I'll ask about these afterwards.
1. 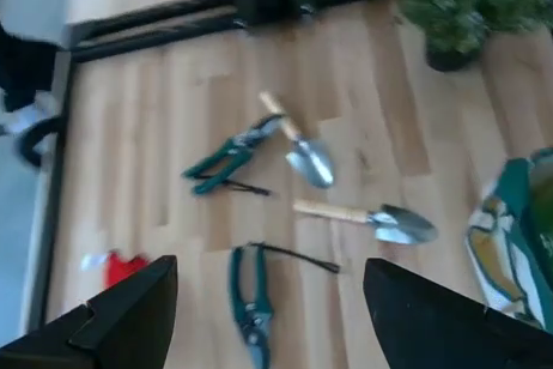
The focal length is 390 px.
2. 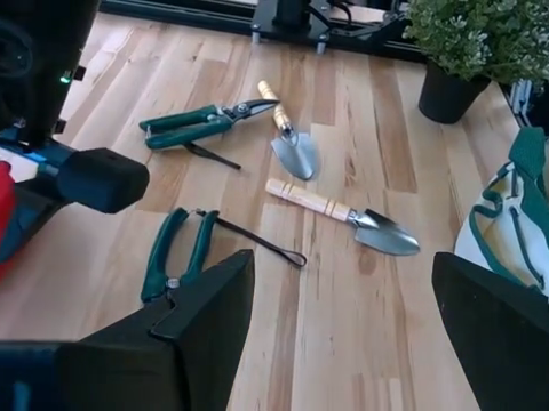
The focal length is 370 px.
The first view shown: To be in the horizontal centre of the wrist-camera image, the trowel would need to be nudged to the left.
